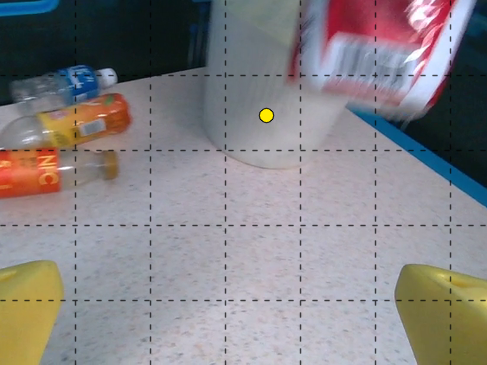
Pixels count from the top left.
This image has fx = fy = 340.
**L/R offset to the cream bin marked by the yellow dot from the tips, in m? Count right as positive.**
0.053

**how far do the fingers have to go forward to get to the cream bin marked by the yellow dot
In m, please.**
0.380

